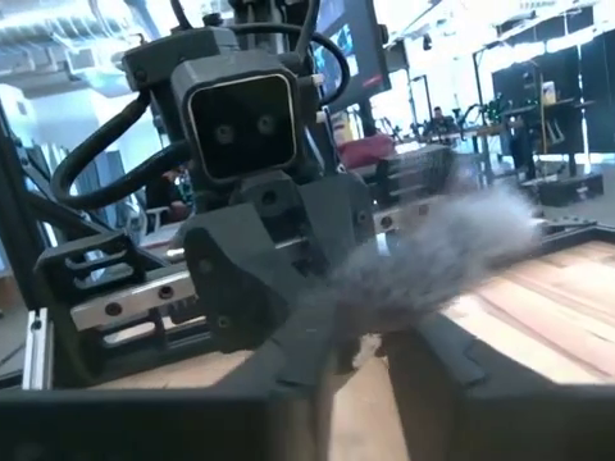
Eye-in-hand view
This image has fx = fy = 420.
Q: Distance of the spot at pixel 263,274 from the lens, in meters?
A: 0.150 meters
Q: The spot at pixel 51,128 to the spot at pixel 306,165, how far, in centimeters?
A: 520.2 centimeters
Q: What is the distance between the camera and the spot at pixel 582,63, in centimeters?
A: 419.0 centimeters
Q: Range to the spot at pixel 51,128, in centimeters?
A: 451.8 centimeters
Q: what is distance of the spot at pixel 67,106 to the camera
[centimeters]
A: 452.9 centimeters
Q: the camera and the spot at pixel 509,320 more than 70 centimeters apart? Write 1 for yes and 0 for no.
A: 0
